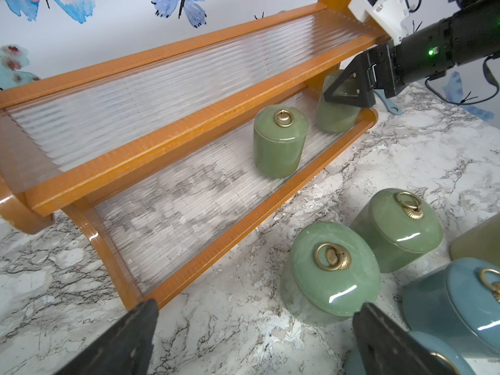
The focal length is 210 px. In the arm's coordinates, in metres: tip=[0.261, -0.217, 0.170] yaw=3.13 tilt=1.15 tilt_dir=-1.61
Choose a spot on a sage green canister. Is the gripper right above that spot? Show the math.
Sage green canister: at (397, 222)
Where the gripper would land: (243, 344)
Error right in the image ~ 0.157 m
Error up in the image ~ 0.095 m
Image right, in the arm's axes = (cos(yaw), sin(yaw)) = (cos(3.13), sin(3.13)) = (-1.000, 0.012)
Image up, in the arm's axes = (-sin(yaw), cos(yaw)) = (-0.012, -1.000)
Move = error right * image right + error up * image up = 0.157 * (-1.000, 0.012) + 0.095 * (-0.012, -1.000) = (-0.158, -0.093) m
Target = tip + move = (0.261, -0.217) + (-0.158, -0.093) = (0.103, -0.310) m
Length of the move = sqrt((-0.158)**2 + (-0.093)**2) = 0.183 m
Lined up (within 0.02 m)? 0.183 >= 0.02, so no
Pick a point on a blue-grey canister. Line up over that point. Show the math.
Blue-grey canister: at (466, 303)
Where the gripper would land: (243, 344)
Error right in the image ~ 0.190 m
Error up in the image ~ 0.022 m
Image right, in the arm's axes = (cos(yaw), sin(yaw)) = (cos(3.13), sin(3.13)) = (-1.000, 0.012)
Image up, in the arm's axes = (-sin(yaw), cos(yaw)) = (-0.012, -1.000)
Move = error right * image right + error up * image up = 0.190 * (-1.000, 0.012) + 0.022 * (-0.012, -1.000) = (-0.190, -0.020) m
Target = tip + move = (0.261, -0.217) + (-0.190, -0.020) = (0.071, -0.237) m
Length of the move = sqrt((-0.190)**2 + (-0.020)**2) = 0.191 m
Lined up before the move (within 0.02 m)? 0.191 >= 0.02, so no
